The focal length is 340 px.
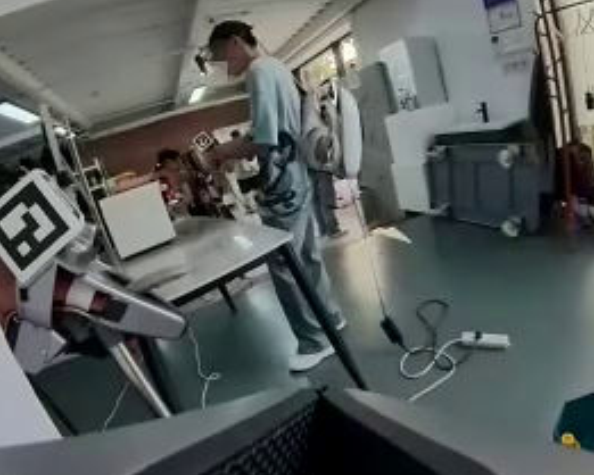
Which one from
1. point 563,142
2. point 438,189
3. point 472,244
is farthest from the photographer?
point 438,189

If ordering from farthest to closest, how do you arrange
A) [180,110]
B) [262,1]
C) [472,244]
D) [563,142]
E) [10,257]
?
[180,110] → [262,1] → [472,244] → [563,142] → [10,257]

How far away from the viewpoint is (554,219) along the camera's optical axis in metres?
2.123

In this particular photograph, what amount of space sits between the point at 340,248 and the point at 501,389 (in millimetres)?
1886

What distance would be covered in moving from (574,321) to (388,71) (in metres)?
2.733

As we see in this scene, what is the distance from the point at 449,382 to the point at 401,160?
2.381 metres

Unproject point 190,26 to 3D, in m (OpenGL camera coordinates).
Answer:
(-1.083, 2.068, -3.022)

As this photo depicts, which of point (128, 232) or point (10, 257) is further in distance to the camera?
point (128, 232)

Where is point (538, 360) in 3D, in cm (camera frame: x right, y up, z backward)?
(92.4, -48.7, -111.6)

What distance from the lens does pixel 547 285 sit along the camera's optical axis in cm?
151.1

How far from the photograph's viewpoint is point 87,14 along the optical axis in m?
2.385

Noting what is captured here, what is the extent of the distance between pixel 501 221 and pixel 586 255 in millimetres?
714

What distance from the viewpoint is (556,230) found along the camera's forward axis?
1.988 meters

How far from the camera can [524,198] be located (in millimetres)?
2050

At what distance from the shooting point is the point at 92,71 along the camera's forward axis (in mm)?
3548

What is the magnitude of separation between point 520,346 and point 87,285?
150.2cm

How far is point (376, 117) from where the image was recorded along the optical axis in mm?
3296

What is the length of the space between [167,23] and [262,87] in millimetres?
2651

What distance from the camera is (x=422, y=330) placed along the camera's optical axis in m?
1.537

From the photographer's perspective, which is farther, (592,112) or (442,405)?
(592,112)

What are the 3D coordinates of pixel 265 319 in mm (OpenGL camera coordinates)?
(-197, -498, -2073)

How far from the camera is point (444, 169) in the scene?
2700mm

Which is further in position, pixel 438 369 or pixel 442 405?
pixel 438 369
